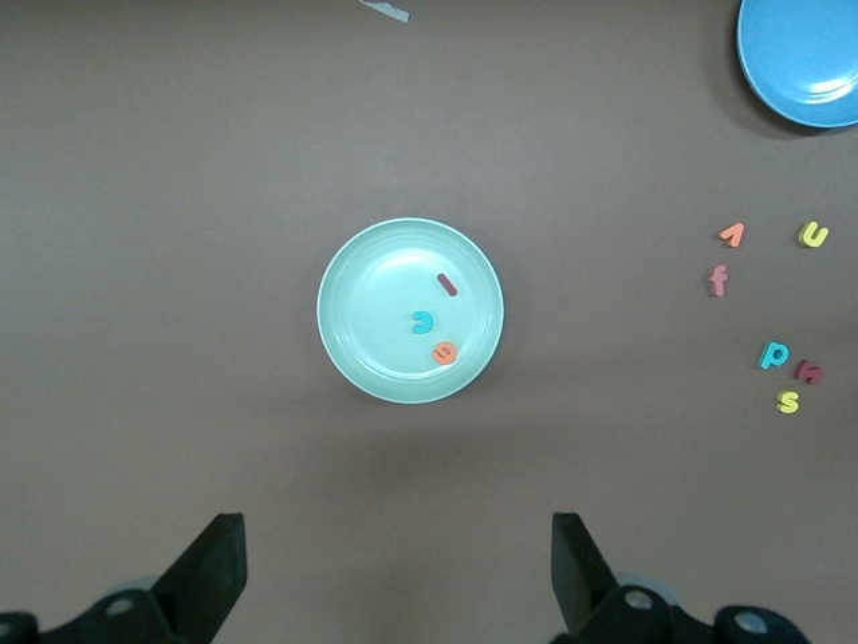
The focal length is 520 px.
Need the vertical delta between the gripper's pointing axis and the green plate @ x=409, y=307 in end-effector coordinates. Answer in a sentence.
Answer: On the wrist cam picture, the green plate is away from where the fingers aim, vertically, by 5 centimetres up.
how far forward along the tool axis is the green plate relative to the finger tips
Answer in a sentence.
Answer: Along the tool axis, the green plate sits beyond the tool tip by 41 centimetres.
